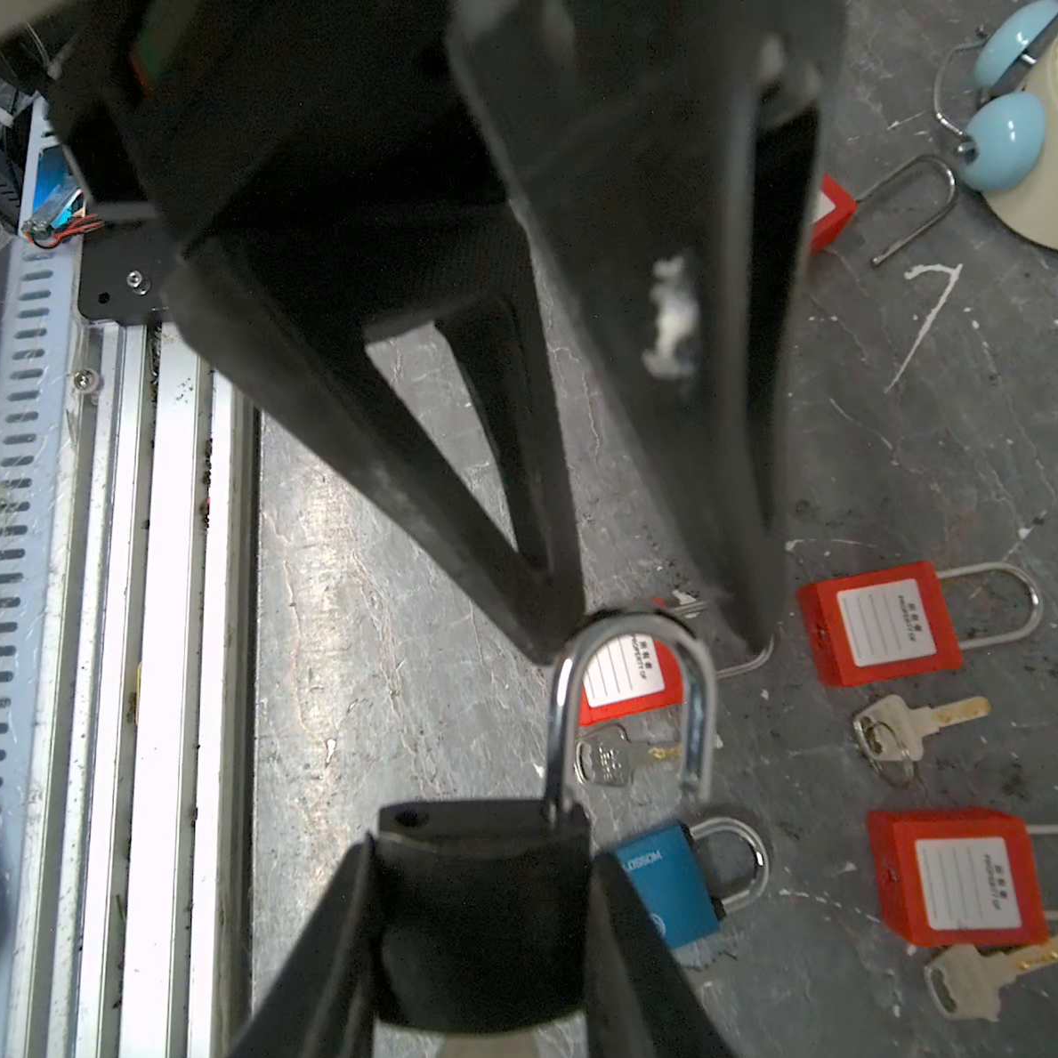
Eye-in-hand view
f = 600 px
quick depth q: does the dark padlock near x=479, y=865 need to go farther from the cam or closer to the cam to get to the thin key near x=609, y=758?
Answer:
farther
right or left: where does the dark padlock near x=479, y=865 have to go to get to the red padlock near x=876, y=620?
Answer:
right
Versus the red padlock near x=876, y=620, is the thin key further right or further left in the image?
Answer:
left
Which way, closer to the camera or farther from it, must the red padlock near x=876, y=620 be carried to arrive at the dark padlock near x=479, y=865?
Answer:
closer
Direction in the image for moving the dark padlock near x=479, y=865 to the red padlock near x=876, y=620? Answer up or down.
Answer:
up
